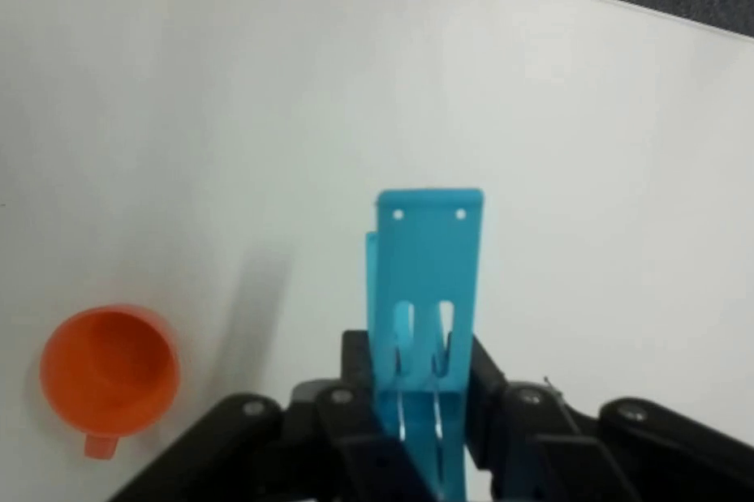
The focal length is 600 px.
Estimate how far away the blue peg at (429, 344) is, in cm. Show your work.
Physical size ≈ 2.4 cm
Opposite edges: (371, 341), (471, 347)
Apparent size = √((471 - 371)² + (347 - 341)²) = 100 px
Distance = focal length × physical size / apparent size = 600 × 2.4 / 100 = 14.4 cm
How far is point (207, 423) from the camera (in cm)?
11.6
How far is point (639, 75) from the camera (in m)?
0.284
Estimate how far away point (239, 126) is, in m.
0.278
